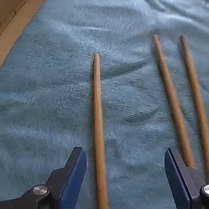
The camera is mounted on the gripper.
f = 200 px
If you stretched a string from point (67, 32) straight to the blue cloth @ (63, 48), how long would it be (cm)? ~2.4 centimetres.
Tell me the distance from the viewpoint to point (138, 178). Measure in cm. ~14.7 centimetres.
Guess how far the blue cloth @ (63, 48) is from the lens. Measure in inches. ~7.3 inches.
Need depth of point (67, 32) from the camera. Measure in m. ~0.197 metres.
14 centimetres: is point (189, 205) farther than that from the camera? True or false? False.
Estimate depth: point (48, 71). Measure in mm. ~174 millimetres.
